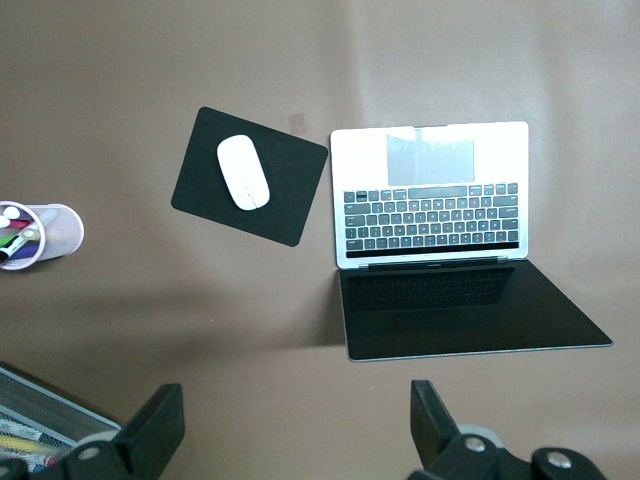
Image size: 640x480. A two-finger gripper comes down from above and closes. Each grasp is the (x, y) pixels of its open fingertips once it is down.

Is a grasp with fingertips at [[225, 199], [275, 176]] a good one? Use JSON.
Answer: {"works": true}

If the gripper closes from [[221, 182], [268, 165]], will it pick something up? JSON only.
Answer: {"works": true}

